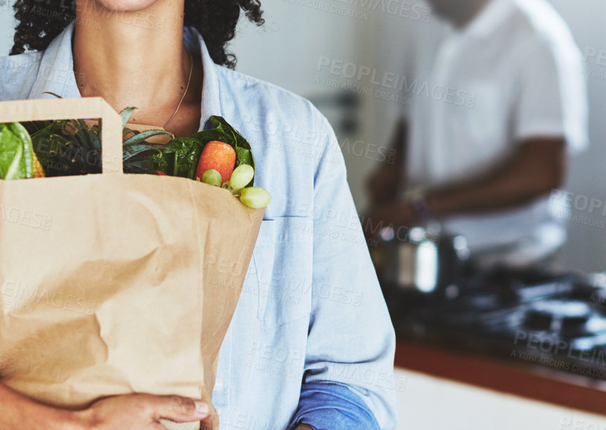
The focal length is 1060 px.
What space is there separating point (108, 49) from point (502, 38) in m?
2.28

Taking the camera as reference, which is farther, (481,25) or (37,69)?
(481,25)

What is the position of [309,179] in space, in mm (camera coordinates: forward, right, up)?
(1198, 7, 40)

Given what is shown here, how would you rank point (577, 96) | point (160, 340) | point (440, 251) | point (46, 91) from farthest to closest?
point (577, 96), point (440, 251), point (46, 91), point (160, 340)

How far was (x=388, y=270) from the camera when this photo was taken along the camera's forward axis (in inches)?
92.3

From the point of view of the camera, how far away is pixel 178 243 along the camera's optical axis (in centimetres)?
90

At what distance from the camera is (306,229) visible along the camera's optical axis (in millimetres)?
1181

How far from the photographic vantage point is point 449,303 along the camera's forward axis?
235 centimetres

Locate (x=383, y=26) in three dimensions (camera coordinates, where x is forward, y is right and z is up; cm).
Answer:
(426, 32, 76)

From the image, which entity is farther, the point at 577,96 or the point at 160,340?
the point at 577,96

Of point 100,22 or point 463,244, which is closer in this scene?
point 100,22

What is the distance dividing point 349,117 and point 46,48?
3036mm

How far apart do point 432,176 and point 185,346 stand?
8.82 feet

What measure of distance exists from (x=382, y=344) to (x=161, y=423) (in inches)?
14.1

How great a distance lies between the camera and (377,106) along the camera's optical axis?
4250mm

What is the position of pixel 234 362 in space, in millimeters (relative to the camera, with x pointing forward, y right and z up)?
(1161, -74, -159)

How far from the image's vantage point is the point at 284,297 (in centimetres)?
118

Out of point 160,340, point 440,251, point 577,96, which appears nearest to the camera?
point 160,340

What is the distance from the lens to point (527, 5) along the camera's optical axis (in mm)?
3271

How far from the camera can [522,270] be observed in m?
2.66

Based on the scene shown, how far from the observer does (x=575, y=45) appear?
3850 mm

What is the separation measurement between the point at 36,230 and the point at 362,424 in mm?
467

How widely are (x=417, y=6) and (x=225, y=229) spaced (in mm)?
3367
